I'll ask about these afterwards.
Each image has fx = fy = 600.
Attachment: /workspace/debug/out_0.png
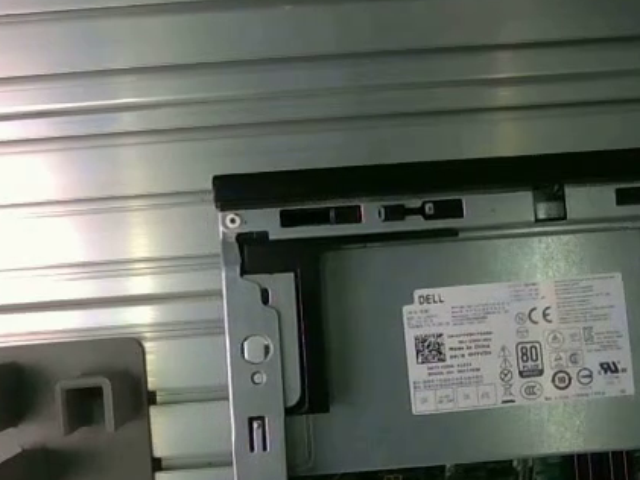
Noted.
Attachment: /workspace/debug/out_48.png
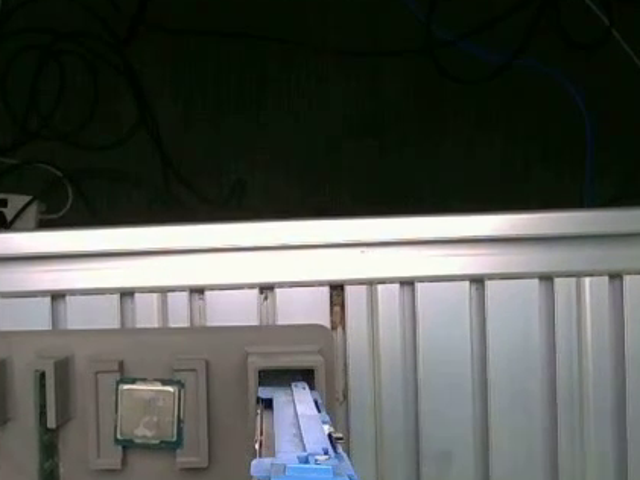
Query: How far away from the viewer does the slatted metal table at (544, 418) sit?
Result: approx. 35.0 centimetres
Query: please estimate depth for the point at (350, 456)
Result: approx. 33.8 centimetres
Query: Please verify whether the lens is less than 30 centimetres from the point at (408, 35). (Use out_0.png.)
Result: no
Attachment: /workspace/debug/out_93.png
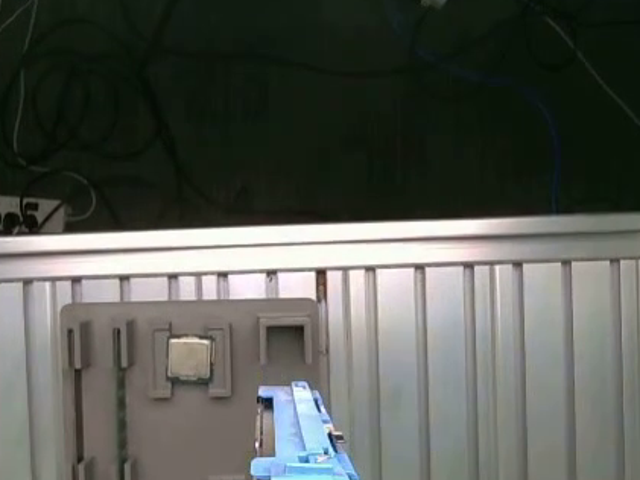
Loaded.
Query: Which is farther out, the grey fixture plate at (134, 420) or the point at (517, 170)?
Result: the point at (517, 170)
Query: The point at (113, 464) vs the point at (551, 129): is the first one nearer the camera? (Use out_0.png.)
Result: yes
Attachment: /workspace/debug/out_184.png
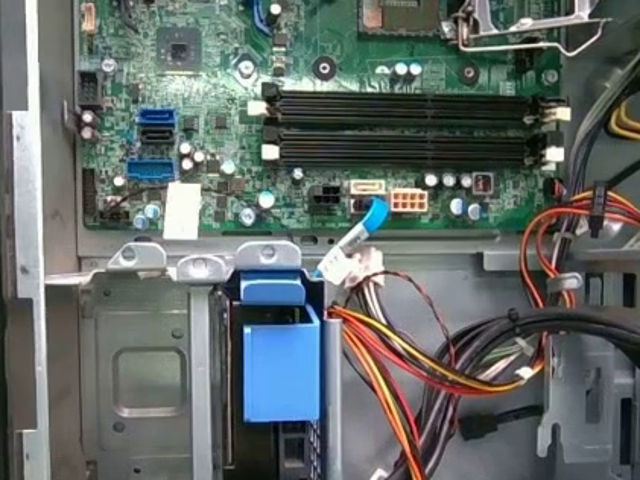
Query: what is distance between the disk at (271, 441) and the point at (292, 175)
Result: approx. 16.2 centimetres
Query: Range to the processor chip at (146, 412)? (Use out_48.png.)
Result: approx. 31.0 centimetres
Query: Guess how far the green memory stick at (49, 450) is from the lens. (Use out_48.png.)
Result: approx. 30.5 centimetres
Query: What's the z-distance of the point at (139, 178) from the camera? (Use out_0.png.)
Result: approx. 36.4 centimetres
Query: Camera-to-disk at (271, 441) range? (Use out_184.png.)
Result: approx. 16.1 centimetres
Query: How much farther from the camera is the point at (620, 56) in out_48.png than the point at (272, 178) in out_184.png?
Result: 96.8 centimetres
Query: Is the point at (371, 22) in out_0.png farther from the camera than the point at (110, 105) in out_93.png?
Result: no
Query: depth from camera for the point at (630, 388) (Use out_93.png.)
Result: approx. 50.5 centimetres
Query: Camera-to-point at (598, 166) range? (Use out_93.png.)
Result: approx. 140.4 centimetres
